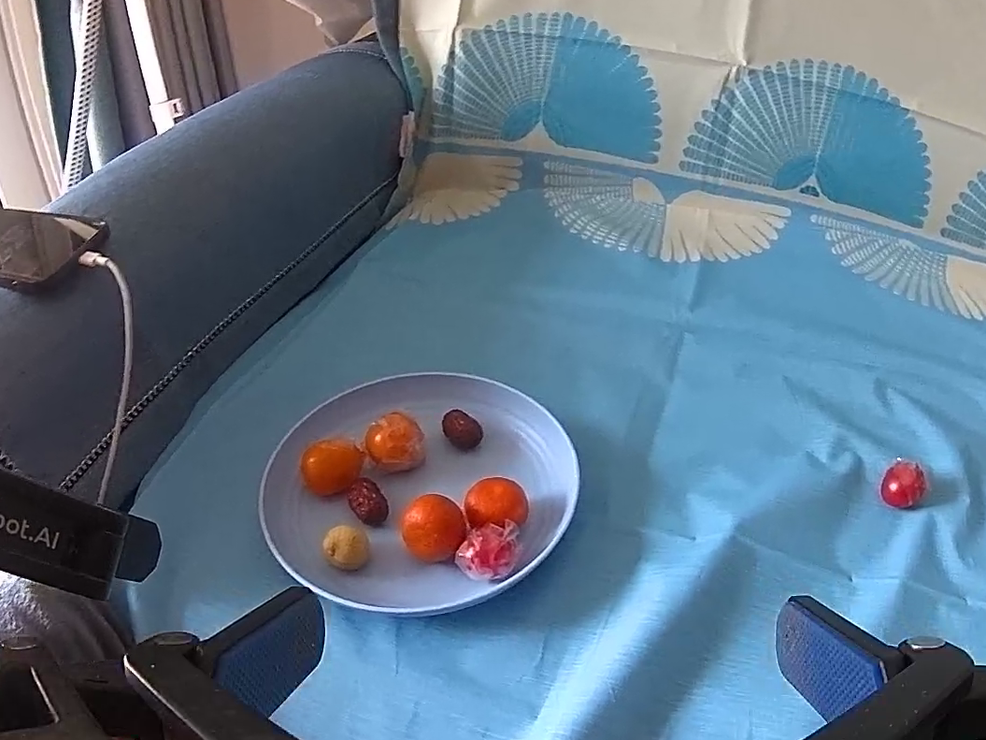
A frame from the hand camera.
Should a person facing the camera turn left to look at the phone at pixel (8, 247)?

No.

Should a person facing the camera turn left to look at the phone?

No.

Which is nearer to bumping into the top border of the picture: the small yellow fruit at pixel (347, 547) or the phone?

The phone.

